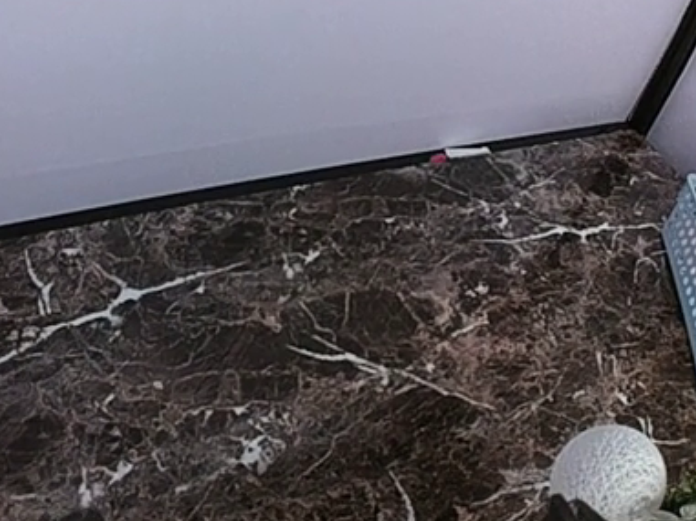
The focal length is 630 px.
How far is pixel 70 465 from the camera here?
1.217ft

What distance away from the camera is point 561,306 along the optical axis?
0.575 metres

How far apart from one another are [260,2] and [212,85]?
0.084m

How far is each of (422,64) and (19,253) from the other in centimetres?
42.8

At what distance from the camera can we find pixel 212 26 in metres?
0.471

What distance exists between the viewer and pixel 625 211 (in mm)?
710

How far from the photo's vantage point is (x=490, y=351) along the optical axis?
1.704 feet

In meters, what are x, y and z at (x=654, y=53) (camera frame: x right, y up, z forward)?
(0.459, 0.296, 0.819)

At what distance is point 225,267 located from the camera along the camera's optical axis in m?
0.516

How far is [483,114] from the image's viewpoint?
0.724 m

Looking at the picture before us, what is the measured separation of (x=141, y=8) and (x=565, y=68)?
534mm

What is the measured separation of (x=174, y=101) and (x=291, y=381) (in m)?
0.253

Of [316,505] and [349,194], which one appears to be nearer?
[316,505]

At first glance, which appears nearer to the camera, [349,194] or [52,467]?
[52,467]

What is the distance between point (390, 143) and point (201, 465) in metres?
0.415

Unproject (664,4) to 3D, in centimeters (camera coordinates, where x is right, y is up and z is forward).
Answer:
(44.1, 34.1, 73.8)

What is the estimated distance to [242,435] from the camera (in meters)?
0.419

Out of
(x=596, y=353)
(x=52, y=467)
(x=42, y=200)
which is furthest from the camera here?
(x=596, y=353)

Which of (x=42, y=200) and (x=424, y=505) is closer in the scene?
(x=424, y=505)

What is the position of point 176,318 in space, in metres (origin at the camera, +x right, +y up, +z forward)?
(-0.132, -0.046, 0.470)

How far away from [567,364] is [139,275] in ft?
1.222

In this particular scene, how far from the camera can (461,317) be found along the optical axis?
53.8 centimetres

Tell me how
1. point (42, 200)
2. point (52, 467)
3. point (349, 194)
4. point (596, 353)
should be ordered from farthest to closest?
1. point (349, 194)
2. point (596, 353)
3. point (42, 200)
4. point (52, 467)
